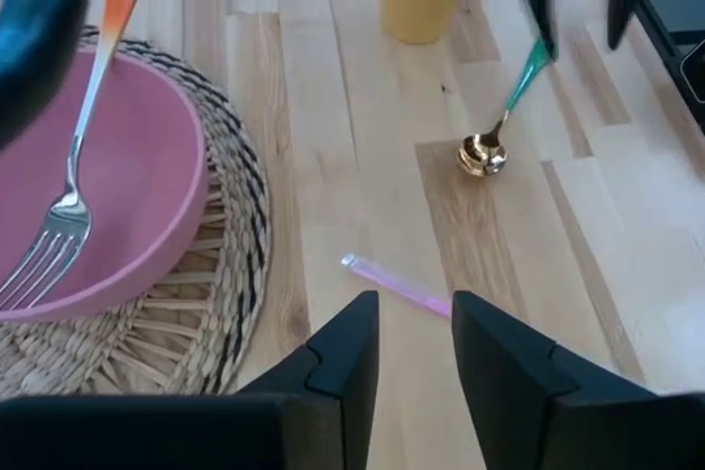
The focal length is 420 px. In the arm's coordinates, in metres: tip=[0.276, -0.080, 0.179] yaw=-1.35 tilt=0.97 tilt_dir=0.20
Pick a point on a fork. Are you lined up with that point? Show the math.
Fork: pixel (54, 252)
Where the gripper would land if lowered straight down: (392, 431)
Error right in the picture ~ -0.180 m
Error up in the picture ~ 0.075 m
Picture right, in the arm's axes = (cos(yaw), sin(yaw)) = (cos(-1.35), sin(-1.35)) = (0.219, -0.976)
Picture up, in the arm's axes = (-sin(yaw), cos(yaw)) = (0.976, 0.219)
Move = error right * picture right + error up * picture up = -0.180 * (0.219, -0.976) + 0.075 * (0.976, 0.219) = (0.034, 0.192) m
Goal = tip + move = (0.276, -0.080) + (0.034, 0.192) = (0.310, 0.112) m
Distance to move = sqrt(0.034**2 + 0.192**2) = 0.195 m
Lined up (within 0.02 m)? 0.195 >= 0.02, so no
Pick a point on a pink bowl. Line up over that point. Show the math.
Pink bowl: pixel (144, 183)
Where the gripper would land if lowered straight down: (392, 431)
Error right in the picture ~ -0.156 m
Error up in the picture ~ 0.135 m
Picture right, in the arm's axes = (cos(yaw), sin(yaw)) = (cos(-1.35), sin(-1.35)) = (0.219, -0.976)
Picture up, in the arm's axes = (-sin(yaw), cos(yaw)) = (0.976, 0.219)
Move = error right * picture right + error up * picture up = -0.156 * (0.219, -0.976) + 0.135 * (0.976, 0.219) = (0.098, 0.182) m
Goal = tip + move = (0.276, -0.080) + (0.098, 0.182) = (0.374, 0.102) m
Distance to move = sqrt(0.098**2 + 0.182**2) = 0.207 m
Already lined up (within 0.02 m)? 0.207 >= 0.02, so no
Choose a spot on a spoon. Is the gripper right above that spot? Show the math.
Spoon: pixel (483, 156)
Where the gripper would land if lowered straight down: (392, 431)
Error right in the picture ~ 0.065 m
Error up in the picture ~ 0.172 m
Picture right, in the arm's axes = (cos(yaw), sin(yaw)) = (cos(-1.35), sin(-1.35)) = (0.219, -0.976)
Picture up, in the arm's axes = (-sin(yaw), cos(yaw)) = (0.976, 0.219)
Move = error right * picture right + error up * picture up = 0.065 * (0.219, -0.976) + 0.172 * (0.976, 0.219) = (0.182, -0.026) m
Goal = tip + move = (0.276, -0.080) + (0.182, -0.026) = (0.458, -0.106) m
Distance to move = sqrt(0.182**2 + (-0.026)**2) = 0.184 m
Lined up (within 0.02 m)? 0.184 >= 0.02, so no
